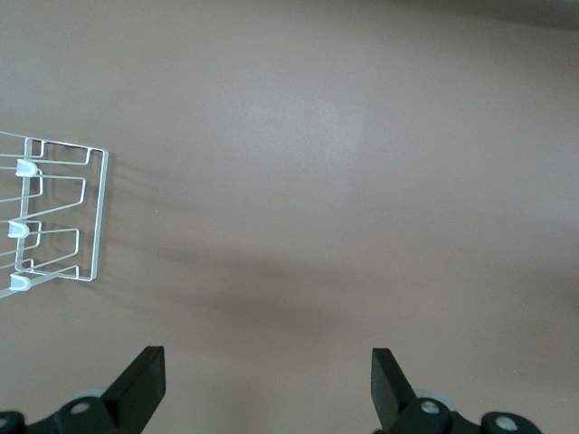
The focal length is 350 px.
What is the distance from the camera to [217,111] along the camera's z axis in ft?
1.89

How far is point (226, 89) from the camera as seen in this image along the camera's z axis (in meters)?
0.57

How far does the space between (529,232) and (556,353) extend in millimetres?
223

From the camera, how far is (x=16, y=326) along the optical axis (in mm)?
621

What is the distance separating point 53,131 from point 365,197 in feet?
1.75

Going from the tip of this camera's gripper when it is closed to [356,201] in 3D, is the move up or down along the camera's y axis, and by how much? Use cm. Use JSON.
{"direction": "up", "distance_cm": 9.5}

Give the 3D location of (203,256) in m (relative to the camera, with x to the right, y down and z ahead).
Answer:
(-0.154, 0.061, 0.603)

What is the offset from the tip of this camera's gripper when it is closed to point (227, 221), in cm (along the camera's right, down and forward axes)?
(-10.0, -6.0, 43.2)

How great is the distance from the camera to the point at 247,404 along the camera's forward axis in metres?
0.63

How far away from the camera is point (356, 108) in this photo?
0.57m

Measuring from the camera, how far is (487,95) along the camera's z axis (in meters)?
0.57

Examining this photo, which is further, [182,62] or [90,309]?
[90,309]

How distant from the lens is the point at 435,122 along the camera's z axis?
57.4 centimetres

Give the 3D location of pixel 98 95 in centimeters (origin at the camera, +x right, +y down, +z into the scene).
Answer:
(-32.1, -20.8, 57.5)

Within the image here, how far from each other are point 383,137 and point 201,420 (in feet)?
1.96

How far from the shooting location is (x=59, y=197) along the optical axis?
593 mm

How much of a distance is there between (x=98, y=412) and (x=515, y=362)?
0.71 meters

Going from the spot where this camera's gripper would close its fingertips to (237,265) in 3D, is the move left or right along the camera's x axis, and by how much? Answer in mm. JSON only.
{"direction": "left", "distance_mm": 84}

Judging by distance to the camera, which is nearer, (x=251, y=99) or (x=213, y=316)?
(x=251, y=99)

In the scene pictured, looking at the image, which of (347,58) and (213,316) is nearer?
(347,58)

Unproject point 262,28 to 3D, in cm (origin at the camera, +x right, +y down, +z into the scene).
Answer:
(-4.8, -31.0, 56.1)

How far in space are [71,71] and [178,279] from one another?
15.22 inches

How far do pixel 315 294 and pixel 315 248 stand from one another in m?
0.08

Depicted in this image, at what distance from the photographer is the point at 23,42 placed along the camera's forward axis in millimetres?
567

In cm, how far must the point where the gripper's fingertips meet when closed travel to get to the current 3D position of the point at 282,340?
47.8
